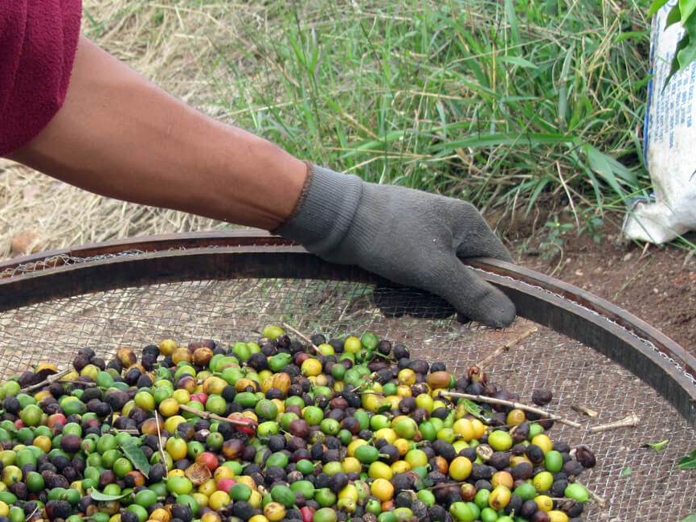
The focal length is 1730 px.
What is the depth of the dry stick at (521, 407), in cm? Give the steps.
Endpoints: (434, 390), (584, 425)
Physical size ≈ 11.3 cm
Size in pixels = √((584 - 434)² + (425 - 390)²) = 154 px
Distance = focal length · physical size / size in pixels = 1730 · 11.3 / 154 = 126.9 cm
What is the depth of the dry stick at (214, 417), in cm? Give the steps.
Endpoints: (180, 406), (257, 425)
Physical size ≈ 5.9 cm
Size in pixels = √((257 - 180)² + (425 - 406)²) = 79 px
Distance = focal length · physical size / size in pixels = 1730 · 5.9 / 79 = 129.2 cm
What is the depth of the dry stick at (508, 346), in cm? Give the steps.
Endpoints: (477, 367), (537, 324)
Physical size ≈ 5.4 cm
Size in pixels = √((537 - 477)² + (367 - 324)²) = 74 px
Distance = focal length · physical size / size in pixels = 1730 · 5.4 / 74 = 126.2 cm
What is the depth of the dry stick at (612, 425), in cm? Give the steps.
Endpoints: (589, 428), (640, 419)
Physical size ≈ 3.6 cm
Size in pixels = √((640 - 589)² + (428 - 419)²) = 52 px
Distance = focal length · physical size / size in pixels = 1730 · 3.6 / 52 = 119.8 cm
